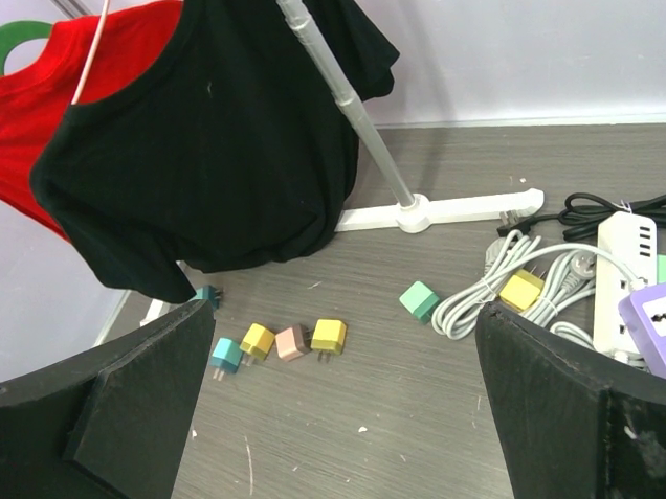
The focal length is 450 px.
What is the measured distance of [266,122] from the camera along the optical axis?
55.9 centimetres

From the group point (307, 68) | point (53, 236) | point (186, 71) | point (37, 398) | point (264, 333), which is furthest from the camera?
point (53, 236)

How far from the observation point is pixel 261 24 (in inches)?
19.44

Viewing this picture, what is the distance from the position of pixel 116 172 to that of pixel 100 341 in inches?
20.44

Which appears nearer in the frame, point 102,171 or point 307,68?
point 102,171

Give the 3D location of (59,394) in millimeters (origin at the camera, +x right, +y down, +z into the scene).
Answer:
(-45, 24, 75)

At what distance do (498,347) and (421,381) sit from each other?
19.05 inches

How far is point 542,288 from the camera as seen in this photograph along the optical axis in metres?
0.54

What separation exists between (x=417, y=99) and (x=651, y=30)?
0.34 m

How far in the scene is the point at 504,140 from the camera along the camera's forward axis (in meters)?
0.71

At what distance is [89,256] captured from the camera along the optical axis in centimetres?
57.8

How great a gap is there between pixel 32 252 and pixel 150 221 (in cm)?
41.6

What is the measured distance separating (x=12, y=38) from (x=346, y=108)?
1.243 feet

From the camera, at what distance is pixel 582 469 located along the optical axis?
78mm

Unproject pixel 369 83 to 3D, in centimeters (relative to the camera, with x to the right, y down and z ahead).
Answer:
(4.9, -22.3, 60.7)

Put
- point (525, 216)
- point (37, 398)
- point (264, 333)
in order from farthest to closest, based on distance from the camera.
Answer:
point (264, 333), point (525, 216), point (37, 398)

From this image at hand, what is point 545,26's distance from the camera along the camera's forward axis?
1.913 feet

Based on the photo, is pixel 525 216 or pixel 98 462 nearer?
pixel 98 462

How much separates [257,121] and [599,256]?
429 mm

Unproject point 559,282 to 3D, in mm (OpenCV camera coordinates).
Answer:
(274, 41, 534)

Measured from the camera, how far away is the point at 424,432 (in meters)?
0.55

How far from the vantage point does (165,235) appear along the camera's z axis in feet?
2.02
